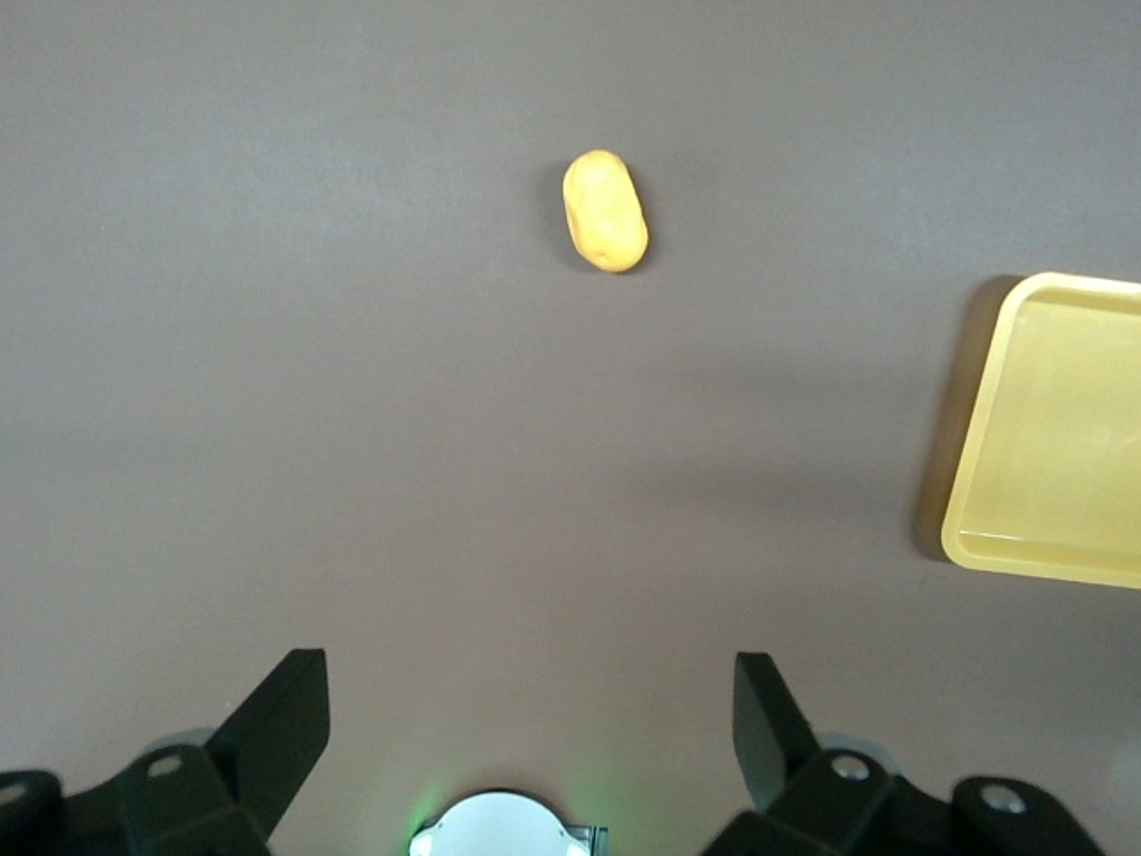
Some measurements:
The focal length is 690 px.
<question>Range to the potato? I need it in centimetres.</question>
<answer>51.9 cm or so.</answer>
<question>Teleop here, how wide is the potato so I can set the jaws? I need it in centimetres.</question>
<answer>roughly 5.7 cm</answer>
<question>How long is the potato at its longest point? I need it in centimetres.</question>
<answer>Probably 9.3 cm.</answer>
